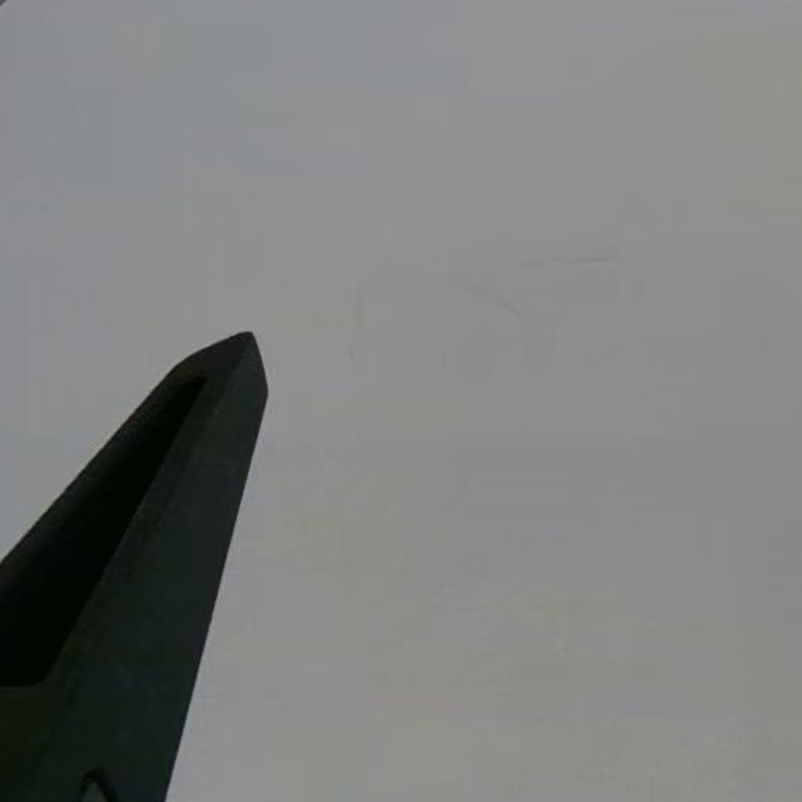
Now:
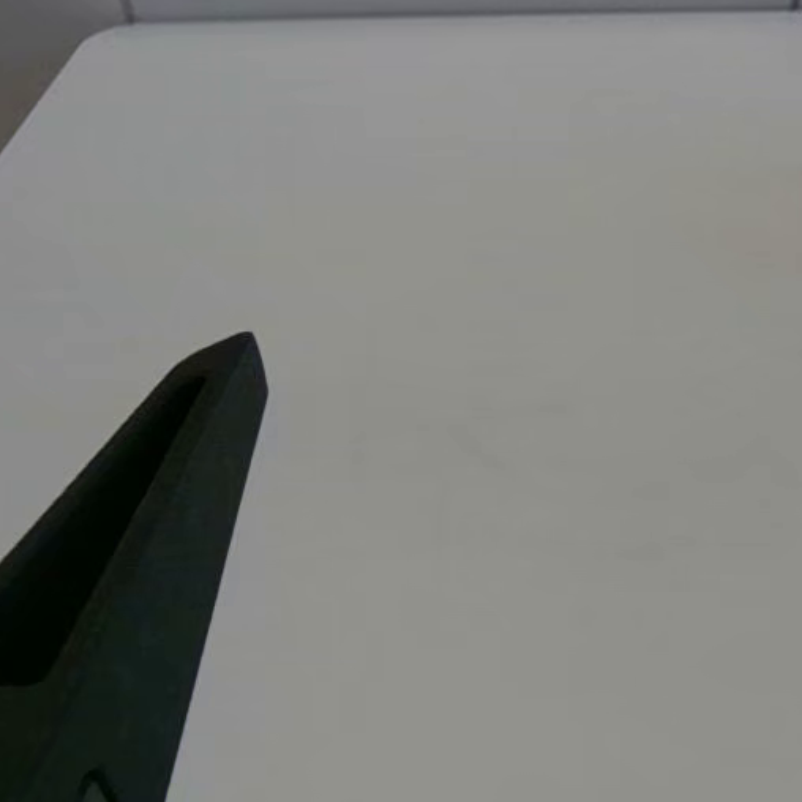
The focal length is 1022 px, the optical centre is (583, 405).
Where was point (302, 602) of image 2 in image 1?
[289, 446]
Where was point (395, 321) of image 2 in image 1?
[409, 177]
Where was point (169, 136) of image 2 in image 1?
[172, 7]
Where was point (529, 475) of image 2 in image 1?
[556, 327]
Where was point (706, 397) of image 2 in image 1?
[758, 257]
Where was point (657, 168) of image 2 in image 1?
[701, 45]
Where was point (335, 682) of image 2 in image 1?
[323, 529]
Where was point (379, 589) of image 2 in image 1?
[379, 436]
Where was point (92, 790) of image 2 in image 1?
on the gripper
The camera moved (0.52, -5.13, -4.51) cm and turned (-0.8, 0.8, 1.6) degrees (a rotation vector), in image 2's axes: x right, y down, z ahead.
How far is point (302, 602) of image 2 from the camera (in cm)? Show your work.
In image 1: (289, 446)
Lens distortion: small
Without the rotation = (289, 446) rotated by (0.8, -0.8, -1.6) degrees = (275, 440)
Shift in y = 440 − 602 = -162 px
Pixels from centre = 440 − 405 = 35 px
Depth = (focal length × move down − pixels from centre × move ahead) ÷ shift = (1022 × (-5.13) − 35 × (-4.51)) ÷ (-162) = (-5242.86 − (-157.85)) ÷ (-162) = -5085.01 ÷ (-162) = 31.4 cm
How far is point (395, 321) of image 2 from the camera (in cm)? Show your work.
In image 1: (409, 177)
Lens distortion: small
Without the rotation = (409, 177) rotated by (0.8, -0.8, -1.6) degrees = (387, 167)
Shift in y = 167 − 321 = -154 px
Pixels from centre = 167 − 405 = -238 px
Depth = (focal length × move down − pixels from centre × move ahead) ÷ shift = (1022 × (-5.13) − (-238) × (-4.51)) ÷ (-154) = (-5242.86 − 1073.38) ÷ (-154) = -6316.24 ÷ (-154) = 41.0 cm
